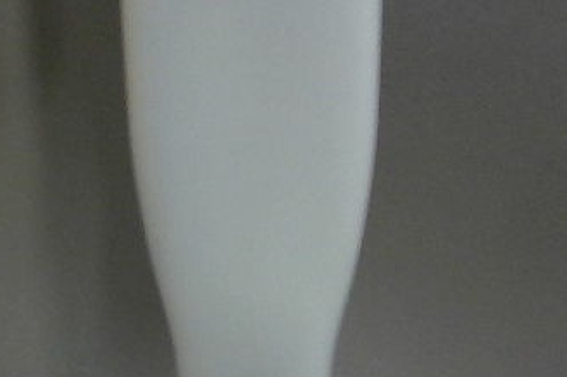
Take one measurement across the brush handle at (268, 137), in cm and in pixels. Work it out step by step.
Physical size ~ 4.4 cm
Edge pixels: (131, 137), (376, 137)
Apparent size = 376 - 131 = 245 px
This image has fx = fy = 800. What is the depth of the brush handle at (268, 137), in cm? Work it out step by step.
Depth = focal length * physical size / apparent size = 800 * 4.4 / 245 = 14.4 cm
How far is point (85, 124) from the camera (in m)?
0.207
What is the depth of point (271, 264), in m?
0.141
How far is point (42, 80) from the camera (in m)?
0.205
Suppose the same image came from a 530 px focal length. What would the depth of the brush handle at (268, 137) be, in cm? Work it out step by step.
Depth = focal length * physical size / apparent size = 530 * 4.4 / 245 = 9.5 cm
